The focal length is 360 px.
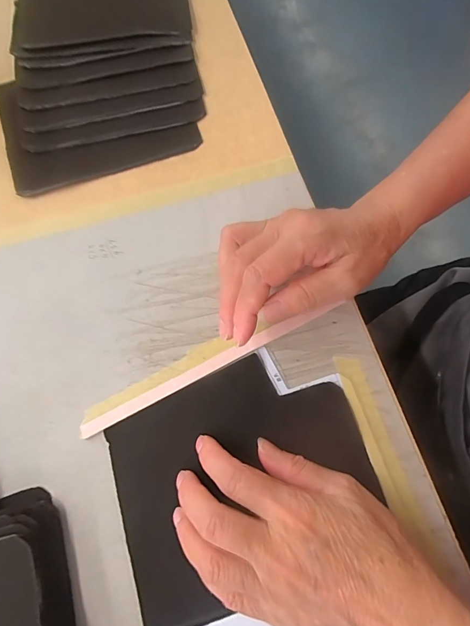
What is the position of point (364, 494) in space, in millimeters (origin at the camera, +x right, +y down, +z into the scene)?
(81, 113, 225)

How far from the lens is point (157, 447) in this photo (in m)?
0.265

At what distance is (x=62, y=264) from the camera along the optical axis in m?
0.310

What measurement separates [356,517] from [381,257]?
0.162 meters

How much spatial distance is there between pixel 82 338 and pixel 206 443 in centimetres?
13.0

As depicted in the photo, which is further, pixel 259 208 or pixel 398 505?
pixel 259 208

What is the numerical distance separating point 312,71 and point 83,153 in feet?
4.083

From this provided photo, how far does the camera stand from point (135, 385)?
281 mm

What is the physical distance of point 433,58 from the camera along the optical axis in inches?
46.33

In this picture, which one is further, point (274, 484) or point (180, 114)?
point (180, 114)

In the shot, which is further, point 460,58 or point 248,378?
point 460,58

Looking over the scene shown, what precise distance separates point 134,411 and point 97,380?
3.9 centimetres

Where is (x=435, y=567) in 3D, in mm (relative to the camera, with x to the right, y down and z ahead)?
(130, 165, 232)

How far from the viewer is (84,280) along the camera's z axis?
30.6cm

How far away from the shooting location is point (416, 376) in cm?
37.0

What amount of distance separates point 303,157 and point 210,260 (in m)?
1.069

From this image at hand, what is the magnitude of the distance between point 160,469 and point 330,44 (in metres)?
1.529

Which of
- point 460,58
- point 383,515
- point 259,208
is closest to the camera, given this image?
point 383,515

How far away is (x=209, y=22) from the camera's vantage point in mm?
373

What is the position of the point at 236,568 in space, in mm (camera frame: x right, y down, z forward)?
(1, 142, 205)

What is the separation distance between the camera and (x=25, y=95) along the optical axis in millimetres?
351

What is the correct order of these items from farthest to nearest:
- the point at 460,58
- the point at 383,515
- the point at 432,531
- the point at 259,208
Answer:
the point at 460,58, the point at 259,208, the point at 432,531, the point at 383,515

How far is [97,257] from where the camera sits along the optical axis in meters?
0.311
